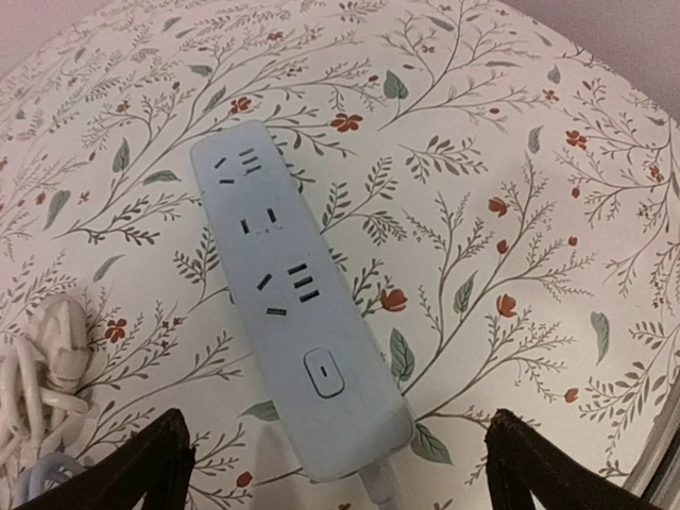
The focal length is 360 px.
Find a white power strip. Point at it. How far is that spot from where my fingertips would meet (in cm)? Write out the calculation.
Where the fingertips would meet: at (338, 437), depth ~ 9.3 cm
White power strip: at (343, 409), depth ~ 12.1 cm
Forward = object depth - fingertip depth = 12.1 - 9.3 = 2.8 cm
Right of the fingertips ~ 0.2 cm
Down from the fingertips ~ 0.4 cm
Straight-line distance = sqrt(forward**2 + right**2 + down**2) = sqrt(2.8**2 + 0.2**2 + 0.4**2) = 2.8 cm
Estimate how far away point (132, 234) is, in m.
0.19
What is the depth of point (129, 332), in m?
0.16
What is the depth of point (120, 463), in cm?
6.1
